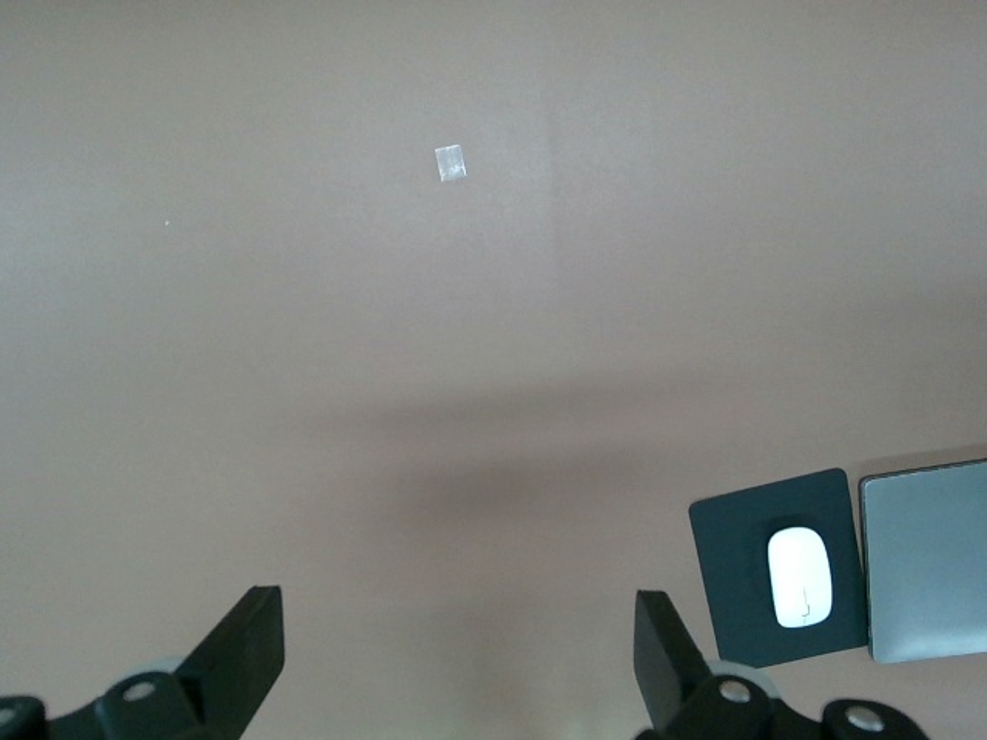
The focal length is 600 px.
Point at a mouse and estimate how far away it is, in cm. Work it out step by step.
Location: (796, 548)
Endpoints: (770, 580), (829, 573)
Apparent span = sqrt((829 - 770)^2 + (580 - 573)^2) = 59 px
Actual span: about 6.0 cm
Depth = focal length * actual span / apparent span = 600 * 6.0 / 59 = 61.0 cm
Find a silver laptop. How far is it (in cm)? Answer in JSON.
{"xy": [922, 517], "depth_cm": 60.1}
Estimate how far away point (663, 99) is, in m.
0.54
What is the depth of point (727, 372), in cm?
58.6
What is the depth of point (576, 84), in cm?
53.9
